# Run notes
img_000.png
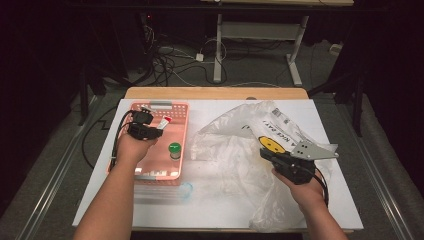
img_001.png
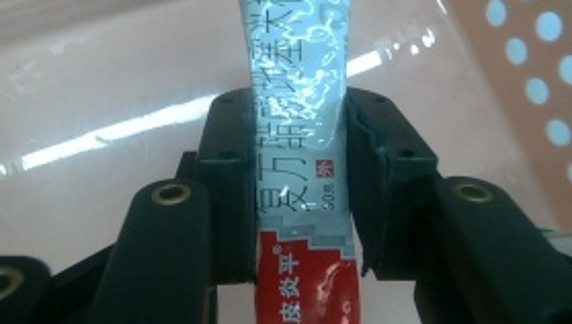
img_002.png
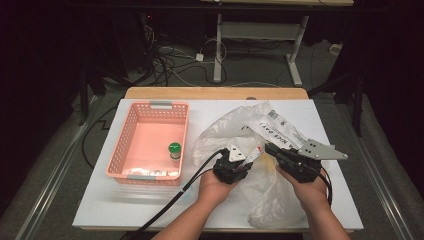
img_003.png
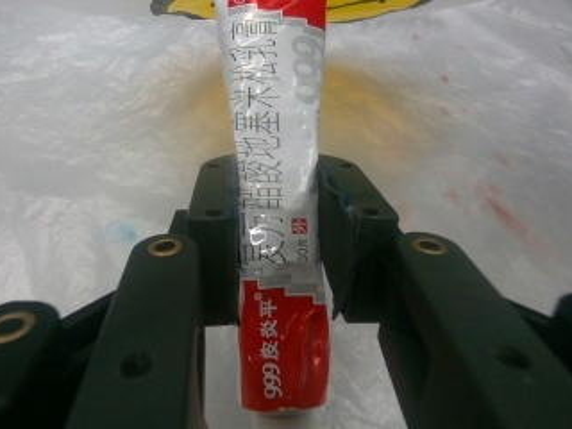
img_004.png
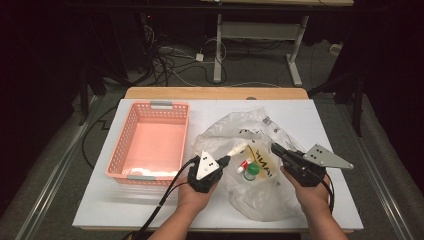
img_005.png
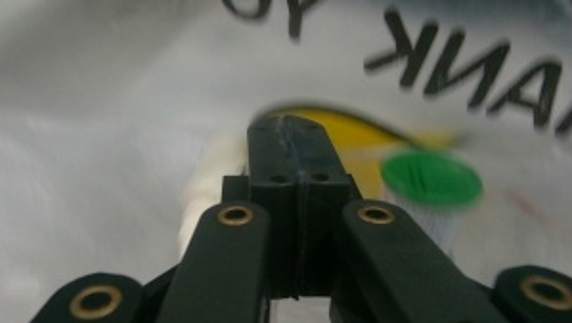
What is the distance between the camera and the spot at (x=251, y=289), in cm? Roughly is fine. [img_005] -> 6 cm.
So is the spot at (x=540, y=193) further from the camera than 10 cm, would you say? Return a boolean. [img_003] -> True
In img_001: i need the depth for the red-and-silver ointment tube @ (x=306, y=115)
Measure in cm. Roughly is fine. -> 10 cm.
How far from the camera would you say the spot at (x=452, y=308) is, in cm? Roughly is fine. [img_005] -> 6 cm.
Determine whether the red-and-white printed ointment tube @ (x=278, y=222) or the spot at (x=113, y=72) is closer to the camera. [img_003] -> The red-and-white printed ointment tube @ (x=278, y=222).
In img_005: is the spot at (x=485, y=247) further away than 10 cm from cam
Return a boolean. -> True
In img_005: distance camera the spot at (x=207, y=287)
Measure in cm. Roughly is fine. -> 6 cm.
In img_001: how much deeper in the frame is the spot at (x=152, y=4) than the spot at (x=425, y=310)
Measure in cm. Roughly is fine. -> 8 cm.
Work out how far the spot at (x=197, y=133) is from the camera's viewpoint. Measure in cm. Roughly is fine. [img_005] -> 27 cm.
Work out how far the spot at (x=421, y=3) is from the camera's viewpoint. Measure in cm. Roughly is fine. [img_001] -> 17 cm.
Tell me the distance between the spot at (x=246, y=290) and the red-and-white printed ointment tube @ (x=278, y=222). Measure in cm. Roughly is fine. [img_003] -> 2 cm.
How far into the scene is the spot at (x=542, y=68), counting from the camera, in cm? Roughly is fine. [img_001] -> 14 cm.
